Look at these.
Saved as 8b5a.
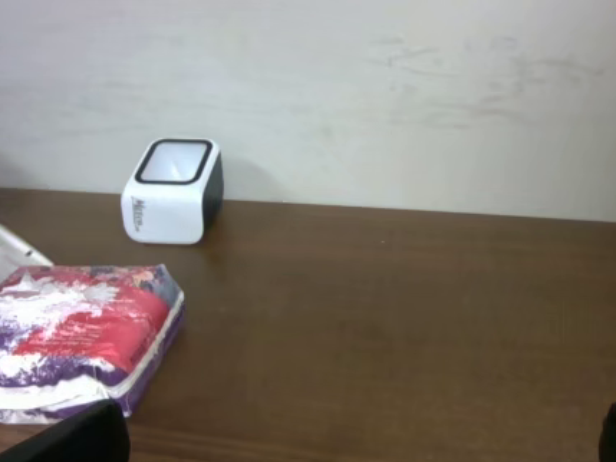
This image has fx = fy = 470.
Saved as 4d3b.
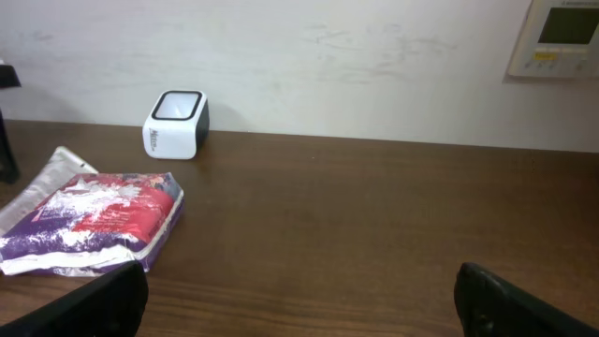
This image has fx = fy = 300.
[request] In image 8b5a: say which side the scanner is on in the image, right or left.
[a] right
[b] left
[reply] [b]
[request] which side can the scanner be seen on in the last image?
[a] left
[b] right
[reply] [a]
